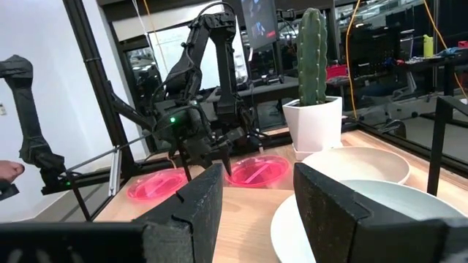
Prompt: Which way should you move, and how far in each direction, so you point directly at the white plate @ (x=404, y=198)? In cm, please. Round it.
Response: Right: 19 centimetres, down: 12 centimetres.

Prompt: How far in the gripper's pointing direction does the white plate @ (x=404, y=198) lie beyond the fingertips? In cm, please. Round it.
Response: 14 centimetres.

